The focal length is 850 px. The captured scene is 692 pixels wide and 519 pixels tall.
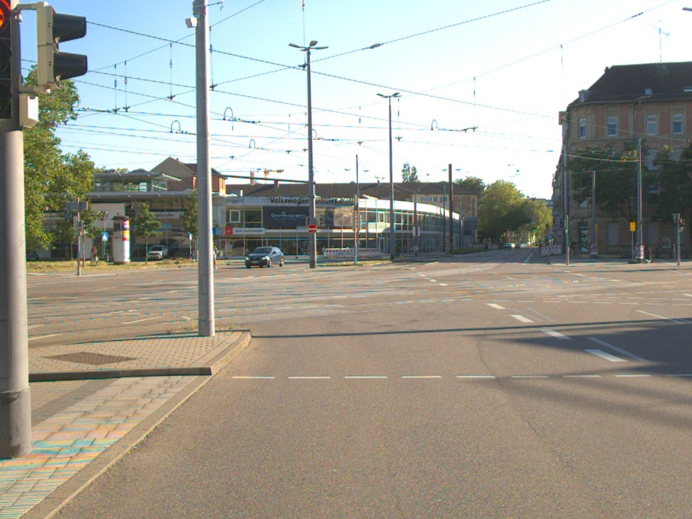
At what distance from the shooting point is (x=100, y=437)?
687 cm

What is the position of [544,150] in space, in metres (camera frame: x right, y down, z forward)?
(9.51, -4.95, 40.50)

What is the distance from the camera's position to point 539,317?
61.3ft

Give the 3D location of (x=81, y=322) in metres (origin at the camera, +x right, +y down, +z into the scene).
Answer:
(-5.43, 1.24, 17.56)

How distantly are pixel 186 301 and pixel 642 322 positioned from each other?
1265cm

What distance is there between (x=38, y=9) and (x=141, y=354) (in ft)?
20.2

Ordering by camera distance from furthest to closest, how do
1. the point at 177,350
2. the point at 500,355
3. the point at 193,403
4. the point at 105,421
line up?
the point at 500,355 > the point at 177,350 > the point at 193,403 > the point at 105,421

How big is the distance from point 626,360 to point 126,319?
35.3 feet

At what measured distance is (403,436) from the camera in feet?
23.9

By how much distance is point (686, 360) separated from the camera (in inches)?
483

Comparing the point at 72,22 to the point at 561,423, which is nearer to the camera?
the point at 72,22

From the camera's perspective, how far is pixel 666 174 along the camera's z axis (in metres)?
78.8

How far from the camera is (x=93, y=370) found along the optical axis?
33.3ft

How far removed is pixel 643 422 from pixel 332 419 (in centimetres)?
284

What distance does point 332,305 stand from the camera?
71.6 feet

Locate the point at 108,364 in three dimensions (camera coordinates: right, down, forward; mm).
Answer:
(-2923, 1229, 10527)

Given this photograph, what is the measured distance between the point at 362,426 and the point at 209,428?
1.33 m

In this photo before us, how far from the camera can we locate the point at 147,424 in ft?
24.3

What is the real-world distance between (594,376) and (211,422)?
523 centimetres

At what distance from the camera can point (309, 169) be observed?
5490 cm

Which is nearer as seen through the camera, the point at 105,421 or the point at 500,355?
the point at 105,421

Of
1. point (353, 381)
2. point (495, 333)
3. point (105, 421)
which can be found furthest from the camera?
point (495, 333)

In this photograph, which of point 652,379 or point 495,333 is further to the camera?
point 495,333
